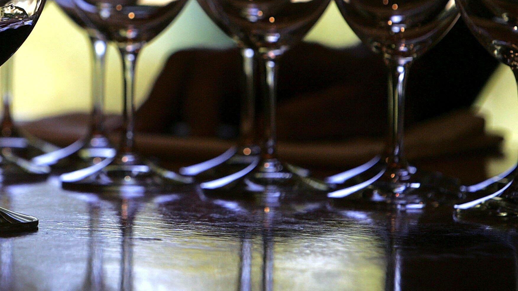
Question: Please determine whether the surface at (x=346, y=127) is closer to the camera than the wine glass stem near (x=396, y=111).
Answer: no

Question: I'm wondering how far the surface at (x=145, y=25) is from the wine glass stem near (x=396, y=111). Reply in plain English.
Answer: ~15.0 centimeters

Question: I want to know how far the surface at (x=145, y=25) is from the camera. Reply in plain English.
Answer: 103.9 centimeters, roughly.

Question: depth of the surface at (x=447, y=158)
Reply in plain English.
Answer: 111.5 centimeters, roughly.

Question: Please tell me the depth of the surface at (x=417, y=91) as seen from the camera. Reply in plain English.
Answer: 118.8 centimeters or so.

